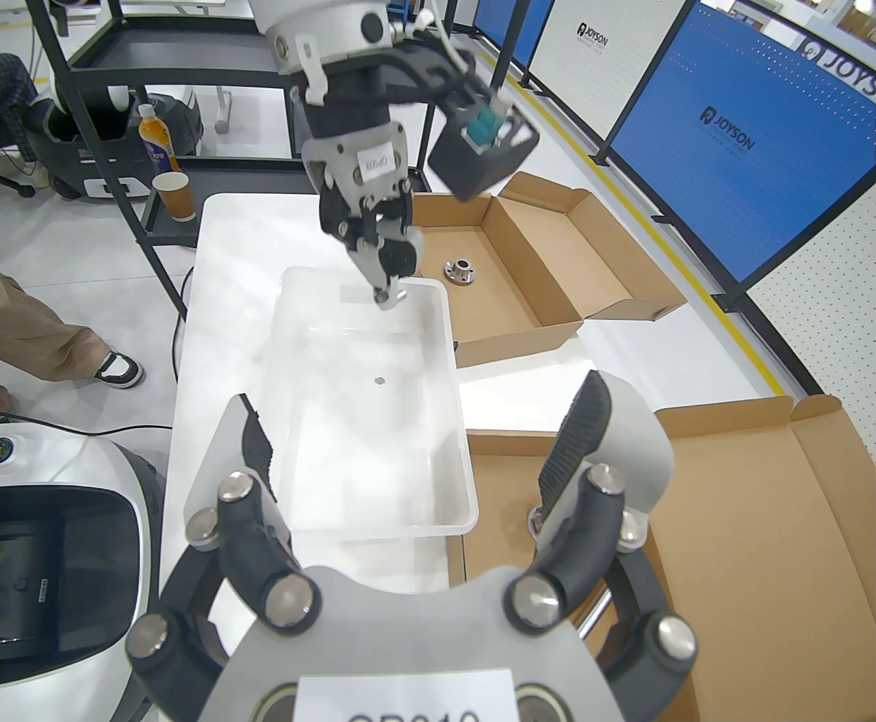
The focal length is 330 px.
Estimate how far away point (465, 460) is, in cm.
31.0
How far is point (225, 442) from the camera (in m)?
0.090
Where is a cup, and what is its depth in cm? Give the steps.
Pixel: (174, 189)
Opposite edges: (169, 172), (179, 221)
Size in the image = sqrt((179 - 169)**2 + (221 - 172)**2) = 50 px
Actual size ~ 11.7 cm
Depth = focal length * actual size / size in the image = 330 * 11.7 / 50 = 77.2 cm
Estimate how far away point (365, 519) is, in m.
0.341
